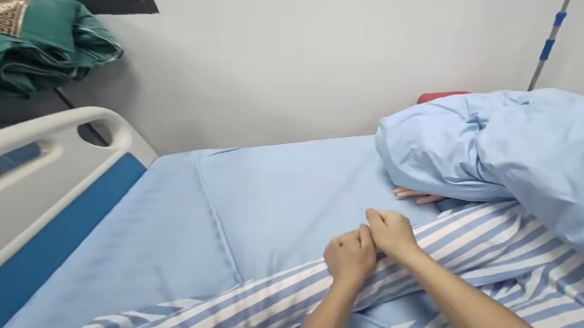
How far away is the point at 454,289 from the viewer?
29.3 cm

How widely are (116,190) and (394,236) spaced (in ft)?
2.448

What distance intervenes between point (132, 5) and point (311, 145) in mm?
889

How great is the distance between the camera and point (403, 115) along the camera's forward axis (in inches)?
24.28

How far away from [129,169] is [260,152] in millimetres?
328

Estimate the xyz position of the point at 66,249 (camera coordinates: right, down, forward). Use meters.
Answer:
(-0.405, 0.212, 0.729)

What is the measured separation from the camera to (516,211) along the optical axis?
0.439 m

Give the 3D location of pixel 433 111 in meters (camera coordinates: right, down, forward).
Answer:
(0.307, -0.154, 0.577)

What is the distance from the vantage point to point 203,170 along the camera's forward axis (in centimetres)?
93.2

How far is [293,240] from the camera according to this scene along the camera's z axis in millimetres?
638

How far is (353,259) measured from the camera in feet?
1.338

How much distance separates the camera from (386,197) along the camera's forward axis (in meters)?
0.694

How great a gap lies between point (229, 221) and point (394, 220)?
1.372 ft

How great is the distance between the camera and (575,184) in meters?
0.277

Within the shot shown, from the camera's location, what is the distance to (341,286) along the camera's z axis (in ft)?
1.235

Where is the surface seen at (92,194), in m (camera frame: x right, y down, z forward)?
(-0.406, 0.086, 0.809)

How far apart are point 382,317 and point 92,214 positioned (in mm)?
675
